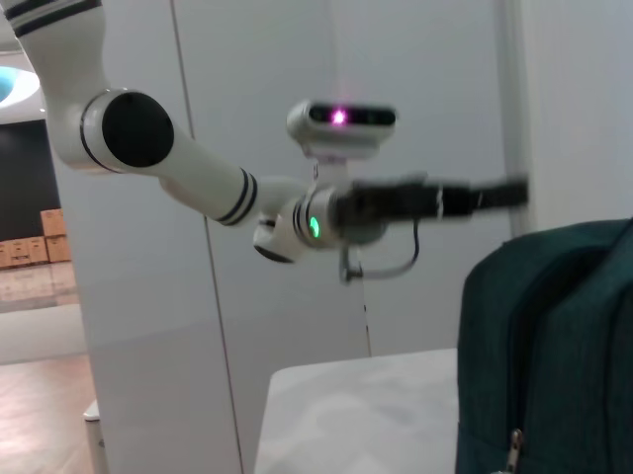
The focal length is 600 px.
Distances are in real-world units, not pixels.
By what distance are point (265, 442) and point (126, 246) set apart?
3.764ft

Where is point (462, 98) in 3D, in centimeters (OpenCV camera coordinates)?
(31.9, -32.4, 137.8)

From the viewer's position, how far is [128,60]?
4.944 ft

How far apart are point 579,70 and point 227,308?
101.1 cm

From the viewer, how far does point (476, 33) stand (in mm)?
1343

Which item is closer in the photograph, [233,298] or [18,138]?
[233,298]

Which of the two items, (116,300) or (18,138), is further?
(18,138)

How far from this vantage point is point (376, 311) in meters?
1.574

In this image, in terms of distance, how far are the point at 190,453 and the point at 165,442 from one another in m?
0.076

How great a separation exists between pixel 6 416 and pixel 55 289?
1.911 m

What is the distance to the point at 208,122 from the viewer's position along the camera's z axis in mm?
1514

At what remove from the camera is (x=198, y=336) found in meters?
1.625

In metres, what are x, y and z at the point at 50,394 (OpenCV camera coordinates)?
(-1.342, 0.767, 2.986)

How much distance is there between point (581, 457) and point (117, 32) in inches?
58.25

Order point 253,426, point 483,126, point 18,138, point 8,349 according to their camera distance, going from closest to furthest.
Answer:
point 483,126 → point 253,426 → point 8,349 → point 18,138

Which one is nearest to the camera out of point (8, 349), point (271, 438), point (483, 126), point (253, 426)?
point (271, 438)

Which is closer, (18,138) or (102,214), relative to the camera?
(102,214)

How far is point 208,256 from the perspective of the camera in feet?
5.197

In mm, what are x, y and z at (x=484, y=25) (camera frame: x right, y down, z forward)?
(357, -475, 1336)

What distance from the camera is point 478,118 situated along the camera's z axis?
1381 mm

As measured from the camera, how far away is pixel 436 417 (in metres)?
0.585

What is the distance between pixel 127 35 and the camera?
1.491 m

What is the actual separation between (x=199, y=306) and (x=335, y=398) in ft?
3.328
